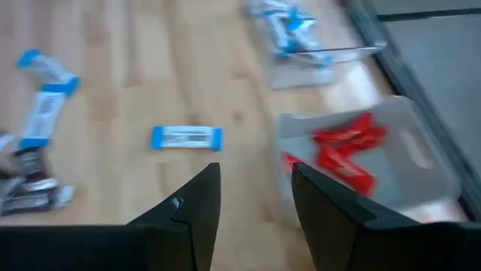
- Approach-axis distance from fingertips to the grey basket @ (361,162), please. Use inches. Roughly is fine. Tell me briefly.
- 9 inches forward.
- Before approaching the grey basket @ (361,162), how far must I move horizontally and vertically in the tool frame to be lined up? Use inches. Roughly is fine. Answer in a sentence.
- Shift 7 inches right and 4 inches down.
